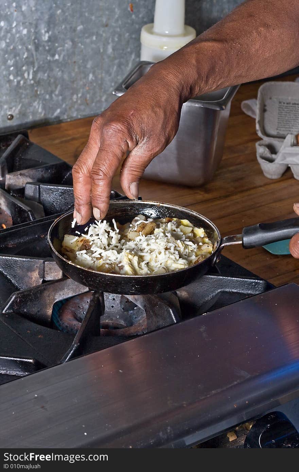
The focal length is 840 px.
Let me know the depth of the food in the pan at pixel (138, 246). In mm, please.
910 mm
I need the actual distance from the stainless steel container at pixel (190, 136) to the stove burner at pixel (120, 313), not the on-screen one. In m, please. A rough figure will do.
0.35 m
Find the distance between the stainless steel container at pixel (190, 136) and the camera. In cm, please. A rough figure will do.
118 cm
